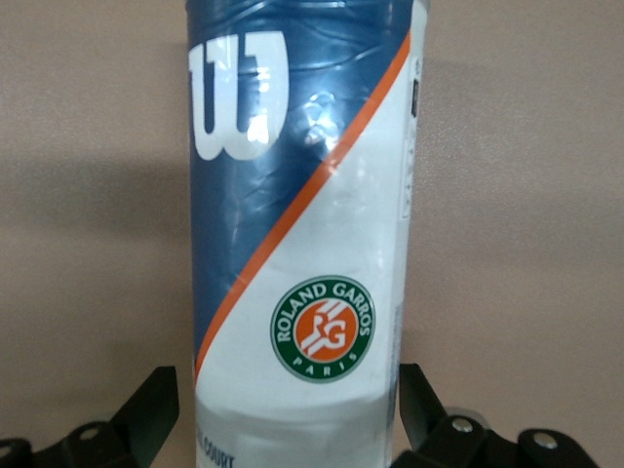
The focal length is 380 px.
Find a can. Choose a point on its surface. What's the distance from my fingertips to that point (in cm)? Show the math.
Where the fingertips would meet: pixel (289, 372), depth ≈ 16.4 cm
Can: pixel (301, 245), depth ≈ 9.6 cm
Ahead = object depth - fingertip depth = 9.6 - 16.4 = -6.8 cm
Right of the fingertips ≈ 0.8 cm
Down from the fingertips ≈ -5.7 cm
Total distance = √(ahead² + right² + down²) = √((-6.8)² + 0.8² + (-5.7)²) = 8.9 cm
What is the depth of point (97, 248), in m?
0.167
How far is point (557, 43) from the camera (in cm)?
16.1
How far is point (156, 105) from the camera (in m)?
0.159
